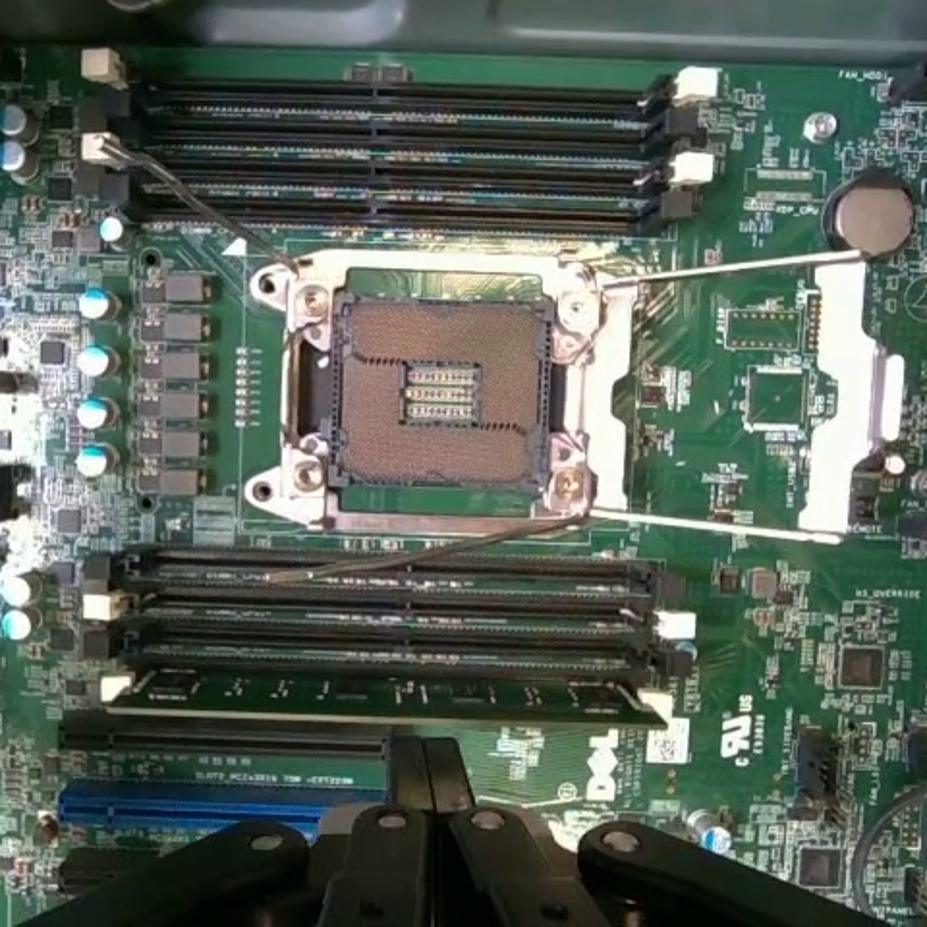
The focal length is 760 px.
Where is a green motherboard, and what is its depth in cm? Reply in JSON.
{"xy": [812, 651], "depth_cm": 21.1}
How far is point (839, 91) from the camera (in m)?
0.201
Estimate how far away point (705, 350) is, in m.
0.207
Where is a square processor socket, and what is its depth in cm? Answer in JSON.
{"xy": [441, 385], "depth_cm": 20.7}
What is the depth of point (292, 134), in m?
0.201
